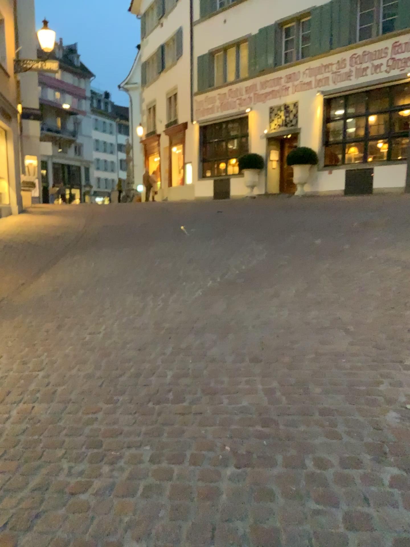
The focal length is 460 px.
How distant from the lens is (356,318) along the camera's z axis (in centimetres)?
381

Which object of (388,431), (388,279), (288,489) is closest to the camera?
(288,489)

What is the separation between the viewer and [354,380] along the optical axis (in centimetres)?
276

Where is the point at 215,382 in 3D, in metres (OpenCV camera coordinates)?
(0.07, 0.71, 2.82)

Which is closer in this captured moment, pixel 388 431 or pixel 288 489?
pixel 288 489

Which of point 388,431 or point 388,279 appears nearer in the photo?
point 388,431

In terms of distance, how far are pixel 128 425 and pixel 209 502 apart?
0.74 m

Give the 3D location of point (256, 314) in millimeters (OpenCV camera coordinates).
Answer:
(461, 412, 4031)

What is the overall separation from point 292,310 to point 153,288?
1.61m

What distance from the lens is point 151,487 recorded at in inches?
73.9

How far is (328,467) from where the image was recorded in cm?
194

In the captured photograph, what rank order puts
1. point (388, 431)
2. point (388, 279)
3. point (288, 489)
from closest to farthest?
1. point (288, 489)
2. point (388, 431)
3. point (388, 279)

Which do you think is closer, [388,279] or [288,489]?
[288,489]

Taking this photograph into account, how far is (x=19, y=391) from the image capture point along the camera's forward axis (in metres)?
2.84

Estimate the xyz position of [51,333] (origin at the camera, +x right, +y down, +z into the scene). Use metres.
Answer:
(-1.29, 0.55, 3.84)

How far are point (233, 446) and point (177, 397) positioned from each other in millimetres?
604

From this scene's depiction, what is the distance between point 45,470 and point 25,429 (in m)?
0.42

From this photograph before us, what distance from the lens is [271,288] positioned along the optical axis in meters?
4.78

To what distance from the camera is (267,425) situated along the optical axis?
2.31 meters

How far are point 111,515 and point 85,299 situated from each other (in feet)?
10.5

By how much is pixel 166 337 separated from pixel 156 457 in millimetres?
1546

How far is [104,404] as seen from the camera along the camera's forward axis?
262 cm

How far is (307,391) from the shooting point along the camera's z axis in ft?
8.69
